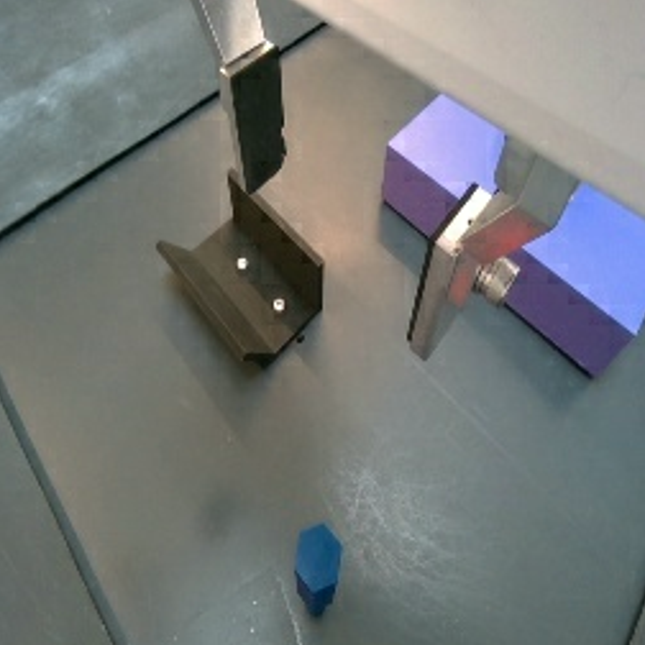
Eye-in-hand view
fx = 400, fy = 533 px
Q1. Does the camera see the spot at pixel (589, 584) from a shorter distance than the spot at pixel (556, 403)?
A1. yes

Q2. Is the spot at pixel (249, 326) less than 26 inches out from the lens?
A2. yes

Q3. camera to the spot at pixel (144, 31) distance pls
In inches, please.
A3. around 18 inches

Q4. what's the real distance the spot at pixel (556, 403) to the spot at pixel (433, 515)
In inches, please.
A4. around 5 inches

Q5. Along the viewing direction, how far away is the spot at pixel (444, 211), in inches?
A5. around 14 inches

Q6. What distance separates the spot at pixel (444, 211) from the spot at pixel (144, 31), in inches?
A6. around 14 inches

